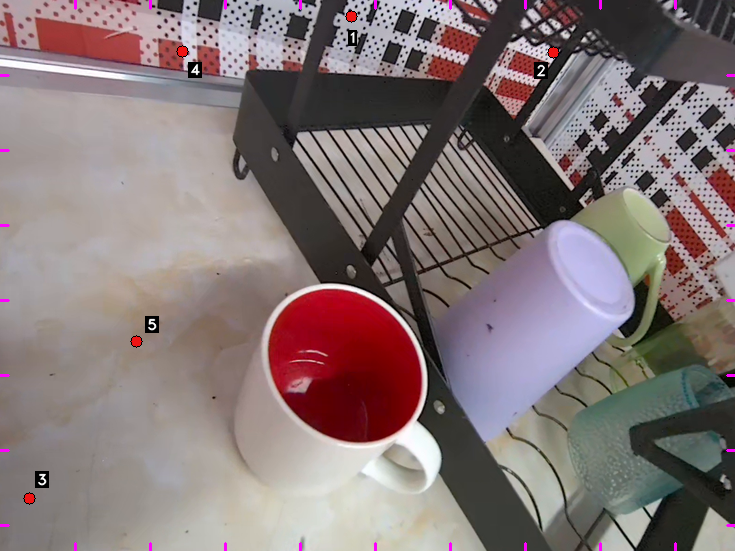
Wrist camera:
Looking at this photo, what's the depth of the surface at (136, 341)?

The distance from the camera to the surface at (136, 341) comes out to 0.28 m.

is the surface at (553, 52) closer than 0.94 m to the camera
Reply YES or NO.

YES

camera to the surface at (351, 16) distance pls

The distance from the camera to the surface at (351, 16) is 0.50 m.

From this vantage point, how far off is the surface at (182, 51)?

The surface at (182, 51) appears at a camera distance of 0.46 m.

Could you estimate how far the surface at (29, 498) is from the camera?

The surface at (29, 498) has a depth from the camera of 0.22 m.

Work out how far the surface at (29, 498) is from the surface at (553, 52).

The Euclidean distance from the surface at (29, 498) to the surface at (553, 52) measures 0.69 m.

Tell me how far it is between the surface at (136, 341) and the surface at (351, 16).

The segment joining the surface at (136, 341) and the surface at (351, 16) has a length of 0.37 m.

